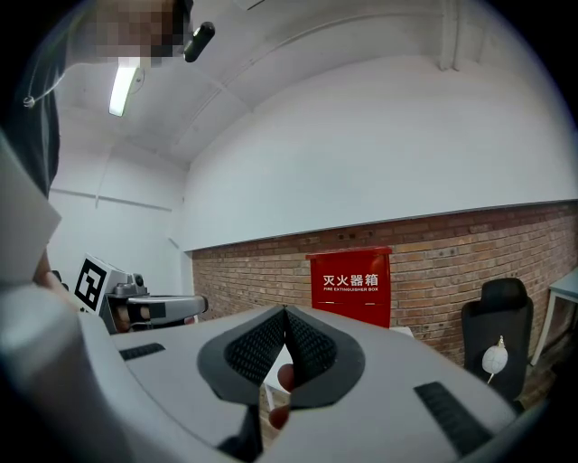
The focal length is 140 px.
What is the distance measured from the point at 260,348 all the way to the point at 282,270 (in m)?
1.097

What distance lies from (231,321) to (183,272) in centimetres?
254.5

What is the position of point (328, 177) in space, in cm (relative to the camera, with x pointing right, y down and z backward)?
(26.3, -36.8, -86.2)

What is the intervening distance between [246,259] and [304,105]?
163.2cm

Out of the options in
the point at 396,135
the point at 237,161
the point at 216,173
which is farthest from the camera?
the point at 216,173

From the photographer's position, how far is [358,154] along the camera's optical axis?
2.525ft

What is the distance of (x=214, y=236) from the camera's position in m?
1.444

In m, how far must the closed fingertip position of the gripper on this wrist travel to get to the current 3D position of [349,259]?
0.503

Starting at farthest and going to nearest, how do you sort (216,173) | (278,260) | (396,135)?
(216,173), (278,260), (396,135)

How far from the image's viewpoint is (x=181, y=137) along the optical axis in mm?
1549

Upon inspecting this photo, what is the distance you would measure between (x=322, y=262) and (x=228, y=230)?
42.46 inches

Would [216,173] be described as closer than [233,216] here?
No

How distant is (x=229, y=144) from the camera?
1.520 metres

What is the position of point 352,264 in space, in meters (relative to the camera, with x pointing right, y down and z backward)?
(0.262, 0.132, -0.526)

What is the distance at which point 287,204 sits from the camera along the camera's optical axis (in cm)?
100.1

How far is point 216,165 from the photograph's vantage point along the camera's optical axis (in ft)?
5.293

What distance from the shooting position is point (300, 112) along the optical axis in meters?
1.029

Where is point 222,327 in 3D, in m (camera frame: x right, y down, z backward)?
(-0.037, 0.053, -0.062)

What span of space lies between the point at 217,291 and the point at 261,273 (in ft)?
2.774

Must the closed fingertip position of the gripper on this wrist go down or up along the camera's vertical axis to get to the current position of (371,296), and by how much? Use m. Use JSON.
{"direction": "down", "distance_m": 0.205}

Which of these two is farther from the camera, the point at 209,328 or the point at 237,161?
the point at 237,161

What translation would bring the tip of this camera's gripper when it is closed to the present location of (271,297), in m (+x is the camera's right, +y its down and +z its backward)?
(-0.153, 0.540, -1.057)

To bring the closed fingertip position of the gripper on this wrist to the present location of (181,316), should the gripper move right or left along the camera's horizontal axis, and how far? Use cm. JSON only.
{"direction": "left", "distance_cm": 11.7}

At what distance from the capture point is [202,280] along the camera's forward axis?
1.774 meters

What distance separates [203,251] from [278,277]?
1.335 m

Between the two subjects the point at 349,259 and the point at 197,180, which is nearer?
the point at 349,259

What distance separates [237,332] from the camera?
0.198ft
